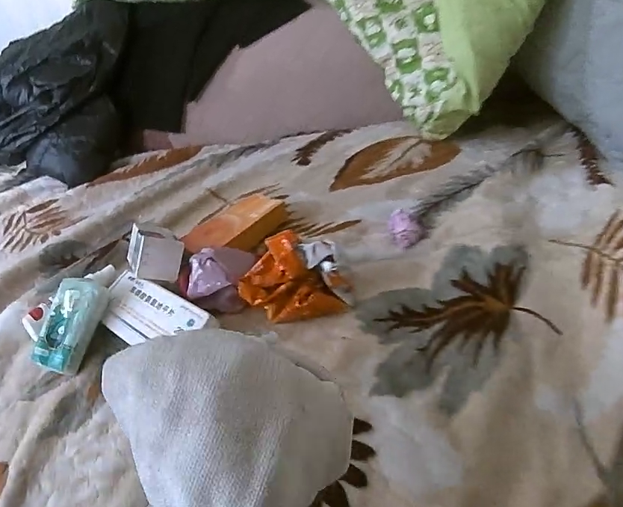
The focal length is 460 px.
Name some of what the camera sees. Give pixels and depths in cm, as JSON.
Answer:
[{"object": "orange box", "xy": [236, 225], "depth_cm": 40.0}, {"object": "long white box", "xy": [157, 312], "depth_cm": 32.3}, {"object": "small white carton", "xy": [153, 251], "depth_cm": 34.3}, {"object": "lilac wrapper", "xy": [214, 278], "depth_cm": 33.0}, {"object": "white sock", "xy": [228, 442], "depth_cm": 8.5}, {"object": "small pink scrap", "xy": [404, 225], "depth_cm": 37.1}]

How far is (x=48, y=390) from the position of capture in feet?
0.975

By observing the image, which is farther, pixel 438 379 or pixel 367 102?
pixel 367 102

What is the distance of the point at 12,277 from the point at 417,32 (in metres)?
0.545

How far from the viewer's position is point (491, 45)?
42.7 centimetres

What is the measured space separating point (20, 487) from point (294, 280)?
231 millimetres

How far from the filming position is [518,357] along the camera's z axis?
10.29 inches

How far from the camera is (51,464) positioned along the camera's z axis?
0.786 ft

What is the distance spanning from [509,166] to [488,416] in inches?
11.79

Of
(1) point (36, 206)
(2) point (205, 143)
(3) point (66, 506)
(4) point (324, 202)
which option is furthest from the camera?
(2) point (205, 143)

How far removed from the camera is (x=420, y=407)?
24.4 centimetres

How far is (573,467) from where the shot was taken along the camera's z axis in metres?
0.193

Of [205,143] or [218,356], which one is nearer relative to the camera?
[218,356]

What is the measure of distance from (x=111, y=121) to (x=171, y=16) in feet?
0.663

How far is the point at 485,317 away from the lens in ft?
0.960

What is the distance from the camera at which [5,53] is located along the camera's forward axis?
64.3 centimetres

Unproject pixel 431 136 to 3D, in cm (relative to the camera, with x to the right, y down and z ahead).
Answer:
(14.9, -14.8, 54.4)

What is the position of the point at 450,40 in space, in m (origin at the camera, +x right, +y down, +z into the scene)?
(0.155, -0.233, 0.441)
